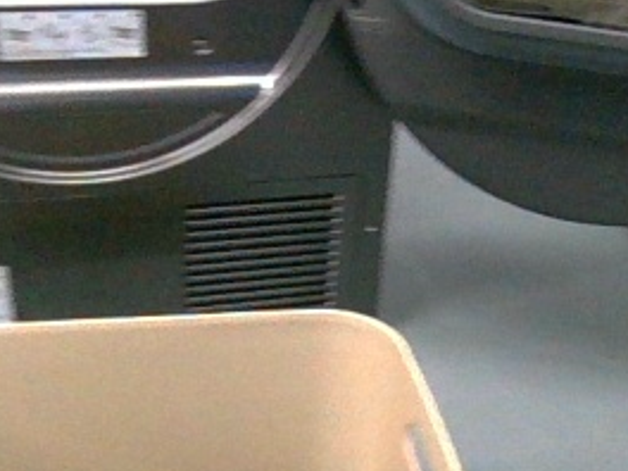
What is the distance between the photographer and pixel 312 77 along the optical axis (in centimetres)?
90.6

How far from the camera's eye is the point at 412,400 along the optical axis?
591mm

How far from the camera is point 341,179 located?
3.127ft

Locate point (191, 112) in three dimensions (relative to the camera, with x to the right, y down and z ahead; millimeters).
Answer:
(-113, -111, 898)

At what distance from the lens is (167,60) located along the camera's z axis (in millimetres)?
885

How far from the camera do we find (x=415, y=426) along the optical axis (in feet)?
1.98

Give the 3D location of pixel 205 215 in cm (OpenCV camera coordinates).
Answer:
(-10.5, -1.8, 93.9)

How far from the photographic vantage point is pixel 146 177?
0.91m

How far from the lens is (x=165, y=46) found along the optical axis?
0.88 m

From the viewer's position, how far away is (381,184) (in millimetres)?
964

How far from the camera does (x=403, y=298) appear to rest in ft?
3.95
